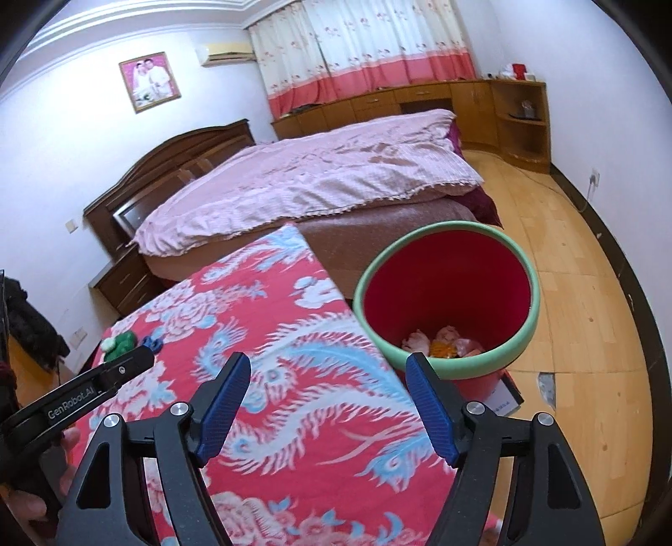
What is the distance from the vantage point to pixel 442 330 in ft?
1.541

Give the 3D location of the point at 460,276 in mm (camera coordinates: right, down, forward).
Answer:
(216, -19, 394)

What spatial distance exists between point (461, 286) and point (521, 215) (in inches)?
48.99

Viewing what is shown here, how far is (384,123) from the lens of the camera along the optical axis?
1.566 meters

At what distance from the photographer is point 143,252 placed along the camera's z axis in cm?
136.6

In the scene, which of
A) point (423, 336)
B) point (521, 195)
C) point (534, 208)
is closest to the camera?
point (423, 336)

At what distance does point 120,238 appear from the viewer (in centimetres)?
153.4

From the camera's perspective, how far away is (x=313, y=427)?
0.633ft

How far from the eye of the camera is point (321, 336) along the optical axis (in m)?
0.268

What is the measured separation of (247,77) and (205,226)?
9.203 feet

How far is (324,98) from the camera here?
8.478ft

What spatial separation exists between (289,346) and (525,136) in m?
2.549

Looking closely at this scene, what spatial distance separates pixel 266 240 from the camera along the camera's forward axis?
1.654 ft

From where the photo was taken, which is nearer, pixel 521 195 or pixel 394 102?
pixel 521 195

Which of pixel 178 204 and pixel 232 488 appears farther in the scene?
pixel 178 204

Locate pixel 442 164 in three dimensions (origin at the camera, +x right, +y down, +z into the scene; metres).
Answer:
(0.304, -0.336, 0.604)

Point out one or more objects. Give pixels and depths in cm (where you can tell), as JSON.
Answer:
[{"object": "round bin", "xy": [521, 332], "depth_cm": 20.7}, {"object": "yellow wooden floor", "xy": [579, 319]}]

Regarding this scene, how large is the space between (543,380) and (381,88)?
10.200ft
